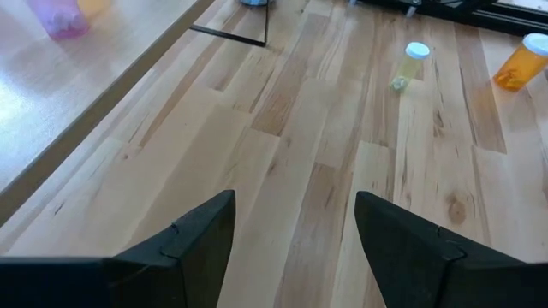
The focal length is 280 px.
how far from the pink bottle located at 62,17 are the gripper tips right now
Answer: The fingertips are 18.4 cm from the pink bottle located at 62,17.
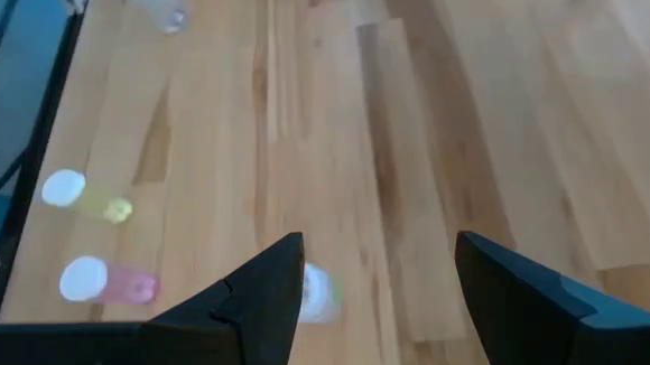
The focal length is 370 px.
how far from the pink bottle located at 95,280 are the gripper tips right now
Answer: The fingertips are 20.5 cm from the pink bottle located at 95,280.
